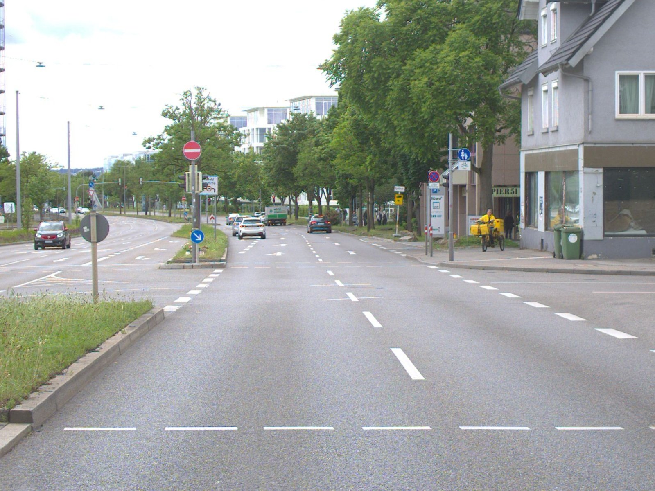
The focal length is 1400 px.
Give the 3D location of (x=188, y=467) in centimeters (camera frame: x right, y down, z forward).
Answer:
(-85, 136, 863)

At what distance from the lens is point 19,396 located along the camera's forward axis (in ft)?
33.4

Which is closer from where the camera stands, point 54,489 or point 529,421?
point 54,489

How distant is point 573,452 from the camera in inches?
363

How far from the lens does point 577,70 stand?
152ft

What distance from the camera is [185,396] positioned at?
11.8 m

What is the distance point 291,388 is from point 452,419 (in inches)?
82.0

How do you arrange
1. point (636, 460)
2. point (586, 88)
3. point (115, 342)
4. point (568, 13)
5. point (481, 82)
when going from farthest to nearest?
1. point (481, 82)
2. point (568, 13)
3. point (586, 88)
4. point (115, 342)
5. point (636, 460)

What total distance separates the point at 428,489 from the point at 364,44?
55395 millimetres

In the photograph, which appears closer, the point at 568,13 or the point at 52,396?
the point at 52,396

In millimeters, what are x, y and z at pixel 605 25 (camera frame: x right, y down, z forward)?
(8775, -6903, 44310)

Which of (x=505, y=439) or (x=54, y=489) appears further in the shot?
(x=505, y=439)

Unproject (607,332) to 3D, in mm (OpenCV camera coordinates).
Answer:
(3802, 1169, 19096)

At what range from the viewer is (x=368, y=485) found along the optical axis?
820cm

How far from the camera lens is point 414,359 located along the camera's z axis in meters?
15.1

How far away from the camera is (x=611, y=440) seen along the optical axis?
9786 mm

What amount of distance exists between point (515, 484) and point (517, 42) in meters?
53.2

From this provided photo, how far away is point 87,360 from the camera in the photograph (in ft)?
42.7

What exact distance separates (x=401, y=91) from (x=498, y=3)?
5720 mm

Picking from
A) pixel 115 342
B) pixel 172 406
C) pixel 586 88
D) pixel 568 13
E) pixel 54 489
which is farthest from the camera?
pixel 568 13

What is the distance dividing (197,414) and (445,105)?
48196mm

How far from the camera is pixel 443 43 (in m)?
60.5

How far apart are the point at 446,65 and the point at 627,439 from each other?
5009 centimetres
